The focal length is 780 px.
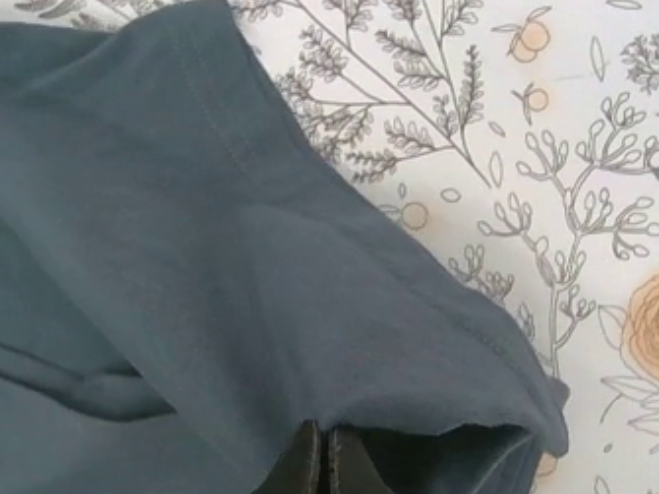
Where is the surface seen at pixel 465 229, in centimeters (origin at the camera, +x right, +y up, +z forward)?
(4.6, 0.6, 26.2)

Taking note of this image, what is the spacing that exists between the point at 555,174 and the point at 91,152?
0.148 m

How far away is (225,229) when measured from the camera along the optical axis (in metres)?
0.228

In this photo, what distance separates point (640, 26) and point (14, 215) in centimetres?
20.3

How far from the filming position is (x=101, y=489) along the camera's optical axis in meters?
0.249

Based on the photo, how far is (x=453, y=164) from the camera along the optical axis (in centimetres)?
26.2

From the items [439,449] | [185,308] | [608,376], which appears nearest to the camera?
[439,449]

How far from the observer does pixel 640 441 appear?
10.09 inches

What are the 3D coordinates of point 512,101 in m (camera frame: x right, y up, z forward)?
(0.060, 0.047, 0.261)

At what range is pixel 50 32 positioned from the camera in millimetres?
250

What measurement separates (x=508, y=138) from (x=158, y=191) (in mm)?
115

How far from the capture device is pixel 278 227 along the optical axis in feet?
0.748

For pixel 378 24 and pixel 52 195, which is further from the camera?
pixel 378 24

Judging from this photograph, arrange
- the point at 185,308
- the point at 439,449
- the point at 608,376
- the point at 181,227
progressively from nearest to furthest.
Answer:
the point at 439,449
the point at 185,308
the point at 181,227
the point at 608,376

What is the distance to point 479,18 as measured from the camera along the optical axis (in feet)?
0.859

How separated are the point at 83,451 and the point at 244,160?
0.109 m

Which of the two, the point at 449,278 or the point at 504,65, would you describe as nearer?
the point at 449,278

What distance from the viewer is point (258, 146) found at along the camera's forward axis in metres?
0.247

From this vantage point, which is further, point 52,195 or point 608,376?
point 608,376

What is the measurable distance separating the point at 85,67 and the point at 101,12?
0.114 feet

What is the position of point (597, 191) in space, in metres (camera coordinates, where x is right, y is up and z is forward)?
(0.088, 0.018, 0.258)

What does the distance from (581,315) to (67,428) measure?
0.574ft

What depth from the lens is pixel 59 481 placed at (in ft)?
0.821
